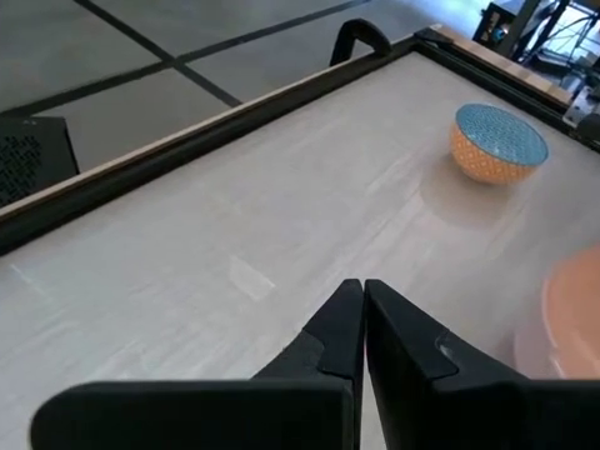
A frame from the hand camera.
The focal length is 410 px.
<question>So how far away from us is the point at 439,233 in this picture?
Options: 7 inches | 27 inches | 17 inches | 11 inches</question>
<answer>17 inches</answer>
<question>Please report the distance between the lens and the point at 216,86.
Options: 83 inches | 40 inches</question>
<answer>83 inches</answer>
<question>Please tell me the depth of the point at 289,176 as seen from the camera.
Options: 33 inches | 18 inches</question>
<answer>18 inches</answer>
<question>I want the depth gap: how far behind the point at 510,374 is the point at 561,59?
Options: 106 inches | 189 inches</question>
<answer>106 inches</answer>
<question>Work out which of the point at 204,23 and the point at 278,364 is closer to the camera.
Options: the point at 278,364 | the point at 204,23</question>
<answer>the point at 278,364</answer>
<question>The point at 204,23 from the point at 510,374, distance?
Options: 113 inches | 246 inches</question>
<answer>113 inches</answer>
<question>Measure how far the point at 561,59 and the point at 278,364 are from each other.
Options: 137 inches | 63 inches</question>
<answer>137 inches</answer>
